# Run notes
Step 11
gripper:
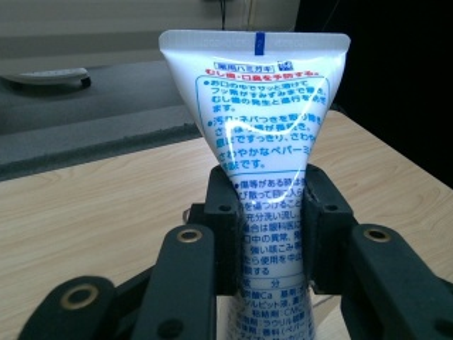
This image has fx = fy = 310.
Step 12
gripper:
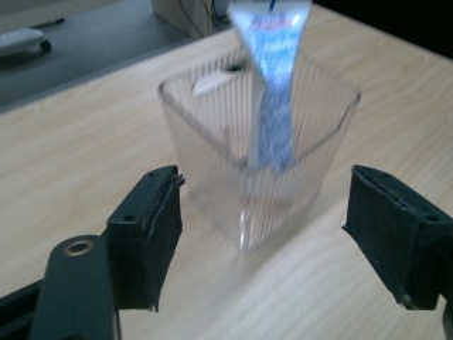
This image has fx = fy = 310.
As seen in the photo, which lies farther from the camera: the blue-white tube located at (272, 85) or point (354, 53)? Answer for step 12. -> point (354, 53)
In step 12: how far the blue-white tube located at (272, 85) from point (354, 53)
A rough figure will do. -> 307 millimetres
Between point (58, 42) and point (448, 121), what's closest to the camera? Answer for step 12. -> point (448, 121)
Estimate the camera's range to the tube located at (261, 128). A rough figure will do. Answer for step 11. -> 92 millimetres
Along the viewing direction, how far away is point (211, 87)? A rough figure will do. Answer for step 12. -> 225 millimetres
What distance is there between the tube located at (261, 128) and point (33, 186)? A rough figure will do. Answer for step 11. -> 371 millimetres
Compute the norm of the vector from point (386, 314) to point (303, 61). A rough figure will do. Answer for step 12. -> 197 millimetres
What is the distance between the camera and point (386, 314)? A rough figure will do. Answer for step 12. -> 213 millimetres
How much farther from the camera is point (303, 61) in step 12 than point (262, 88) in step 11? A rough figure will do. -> 148 millimetres
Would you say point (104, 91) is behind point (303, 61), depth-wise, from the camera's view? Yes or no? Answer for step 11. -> yes
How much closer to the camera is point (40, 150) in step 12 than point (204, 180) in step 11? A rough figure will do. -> 84 millimetres
